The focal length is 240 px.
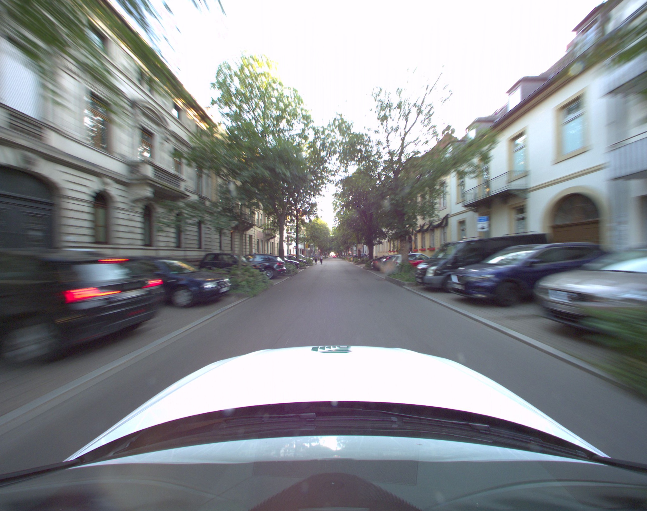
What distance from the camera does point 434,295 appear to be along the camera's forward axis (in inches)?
346

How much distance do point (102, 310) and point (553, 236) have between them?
52.5ft

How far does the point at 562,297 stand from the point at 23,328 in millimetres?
8489

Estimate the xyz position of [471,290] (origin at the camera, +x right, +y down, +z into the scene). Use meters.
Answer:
(4.00, 1.00, 6.77)

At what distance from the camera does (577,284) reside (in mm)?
4106

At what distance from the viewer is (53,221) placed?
872 cm

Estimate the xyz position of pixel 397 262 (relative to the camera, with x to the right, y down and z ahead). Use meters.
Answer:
(4.45, 0.51, 15.46)

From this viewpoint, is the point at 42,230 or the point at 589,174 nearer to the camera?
the point at 42,230

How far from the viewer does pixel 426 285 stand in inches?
370

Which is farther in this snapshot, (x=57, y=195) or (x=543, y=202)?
(x=543, y=202)

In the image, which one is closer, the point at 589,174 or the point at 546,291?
the point at 546,291

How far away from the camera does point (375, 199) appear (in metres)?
13.7

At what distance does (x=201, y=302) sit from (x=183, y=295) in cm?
52

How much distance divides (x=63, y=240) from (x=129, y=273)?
7.05 m

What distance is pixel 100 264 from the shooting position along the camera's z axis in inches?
163

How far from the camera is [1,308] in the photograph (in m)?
4.98

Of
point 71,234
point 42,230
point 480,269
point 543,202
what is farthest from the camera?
point 543,202

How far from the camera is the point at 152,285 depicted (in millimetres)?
4876

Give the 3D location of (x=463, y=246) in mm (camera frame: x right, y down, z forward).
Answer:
(5141, -278, 9198)

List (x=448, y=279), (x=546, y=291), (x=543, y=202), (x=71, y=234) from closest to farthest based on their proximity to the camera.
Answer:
(x=546, y=291), (x=448, y=279), (x=71, y=234), (x=543, y=202)

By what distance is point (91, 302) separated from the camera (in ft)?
12.2

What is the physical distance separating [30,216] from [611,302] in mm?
15021

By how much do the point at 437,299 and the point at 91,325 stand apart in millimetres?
8569
